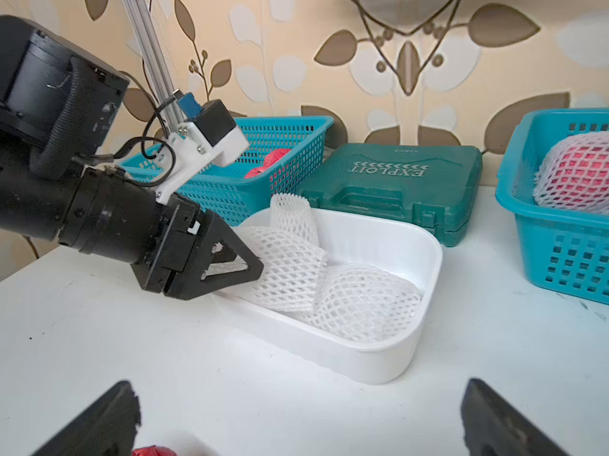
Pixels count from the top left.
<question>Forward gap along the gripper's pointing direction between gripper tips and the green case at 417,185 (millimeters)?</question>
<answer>Approx. 351 millimeters</answer>
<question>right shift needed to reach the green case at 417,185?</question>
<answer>Yes</answer>
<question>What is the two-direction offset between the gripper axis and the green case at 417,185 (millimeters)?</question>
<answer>Right by 164 millimeters / down by 76 millimeters</answer>
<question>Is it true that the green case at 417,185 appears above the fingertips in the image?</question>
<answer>Yes</answer>
